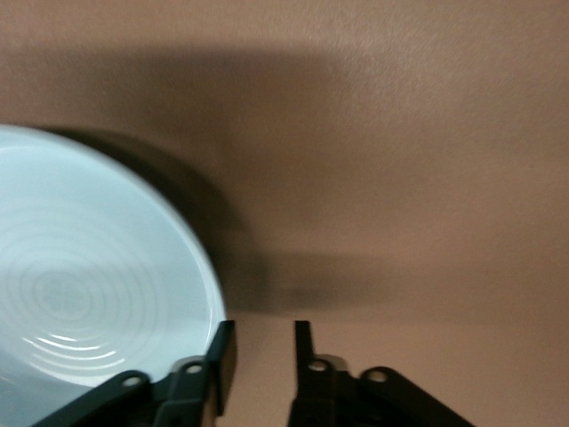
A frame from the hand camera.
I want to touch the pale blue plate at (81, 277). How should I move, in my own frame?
9 cm left, 3 cm up, 0 cm forward

